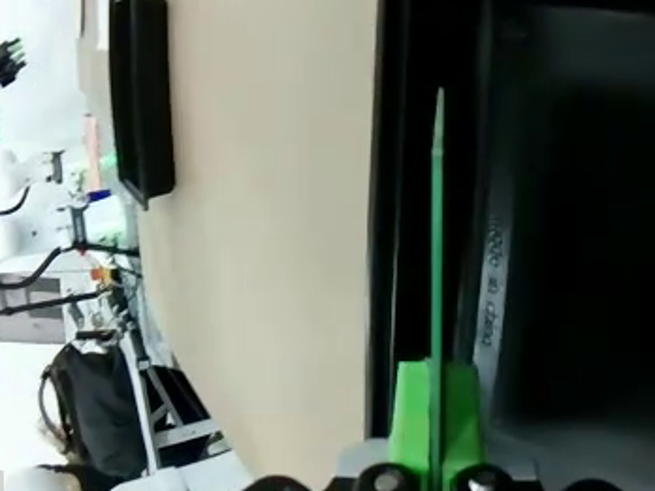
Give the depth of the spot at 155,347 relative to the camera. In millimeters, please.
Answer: About 1905 mm.
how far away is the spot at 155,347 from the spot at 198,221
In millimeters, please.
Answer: About 1476 mm.
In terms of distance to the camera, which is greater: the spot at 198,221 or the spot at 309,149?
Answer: The spot at 198,221.
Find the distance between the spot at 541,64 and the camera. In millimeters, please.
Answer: About 168 mm.
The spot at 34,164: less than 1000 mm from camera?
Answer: Nope.
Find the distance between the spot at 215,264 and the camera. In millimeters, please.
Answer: About 499 mm.
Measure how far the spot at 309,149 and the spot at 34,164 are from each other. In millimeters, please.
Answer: About 2433 mm.
